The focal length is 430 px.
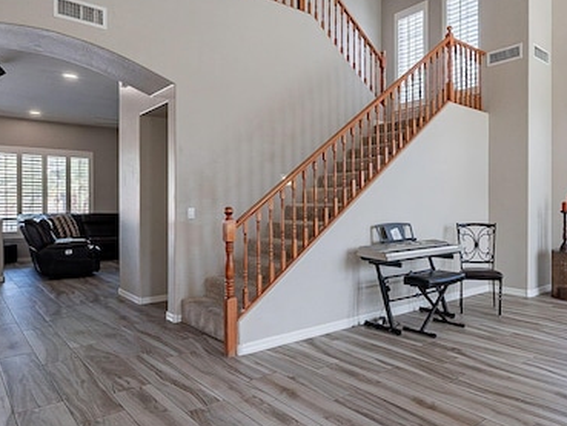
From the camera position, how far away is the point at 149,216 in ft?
19.7

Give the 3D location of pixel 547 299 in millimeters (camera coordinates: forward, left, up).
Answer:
(5044, -3396, -1112)

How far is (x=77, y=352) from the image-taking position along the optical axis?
4.10 meters

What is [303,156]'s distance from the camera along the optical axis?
18.6 feet

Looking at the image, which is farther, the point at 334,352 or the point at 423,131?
the point at 423,131

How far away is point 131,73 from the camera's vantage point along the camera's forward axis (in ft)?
15.4

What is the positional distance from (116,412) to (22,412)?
582 millimetres

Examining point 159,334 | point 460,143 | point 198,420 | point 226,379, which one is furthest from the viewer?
point 460,143

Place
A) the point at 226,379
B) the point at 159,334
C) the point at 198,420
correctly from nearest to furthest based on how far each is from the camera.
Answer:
the point at 198,420 → the point at 226,379 → the point at 159,334

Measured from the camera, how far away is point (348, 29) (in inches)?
245

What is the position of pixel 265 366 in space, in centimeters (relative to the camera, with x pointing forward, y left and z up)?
(347, 12, -120)

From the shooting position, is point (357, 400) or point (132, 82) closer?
point (357, 400)

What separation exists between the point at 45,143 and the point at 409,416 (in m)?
11.5

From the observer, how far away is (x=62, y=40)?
4147 millimetres

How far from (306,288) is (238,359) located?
2.86 feet

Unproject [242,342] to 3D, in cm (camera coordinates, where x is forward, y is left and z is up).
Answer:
(379, 32, -109)

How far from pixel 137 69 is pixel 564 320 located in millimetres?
5071

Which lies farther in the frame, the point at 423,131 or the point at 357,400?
the point at 423,131

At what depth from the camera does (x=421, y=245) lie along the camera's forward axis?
4316 mm

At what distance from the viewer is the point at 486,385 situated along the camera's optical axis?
280 cm

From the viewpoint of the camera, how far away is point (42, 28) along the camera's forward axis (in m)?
3.95

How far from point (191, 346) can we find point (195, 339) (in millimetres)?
217

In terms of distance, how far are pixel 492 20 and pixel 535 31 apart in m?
0.62
